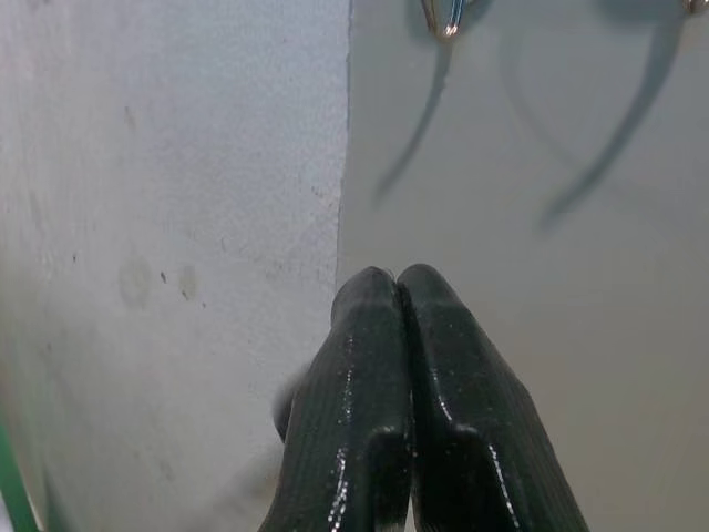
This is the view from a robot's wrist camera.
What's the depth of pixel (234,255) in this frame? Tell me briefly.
The distance between the lens and pixel (234,255) is 0.250 m.
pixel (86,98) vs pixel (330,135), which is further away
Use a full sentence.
Between pixel (86,98) and pixel (330,135), the object deeper in the scene is pixel (86,98).
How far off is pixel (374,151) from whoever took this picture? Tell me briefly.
Pixel (374,151) lies at roughly 0.165 m from the camera.
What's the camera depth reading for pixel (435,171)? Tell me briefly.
By my estimate, pixel (435,171) is 0.147 m from the camera.
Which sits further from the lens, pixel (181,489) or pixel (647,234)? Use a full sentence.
Checking pixel (647,234) against pixel (181,489), the farther from the camera turns out to be pixel (181,489).
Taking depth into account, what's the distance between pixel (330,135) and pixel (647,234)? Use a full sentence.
The direct distance between pixel (330,135) and pixel (647,234) works out to 0.118 m.
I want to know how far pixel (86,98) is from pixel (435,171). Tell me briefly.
The distance from pixel (86,98) to pixel (435,171) is 0.373 m.
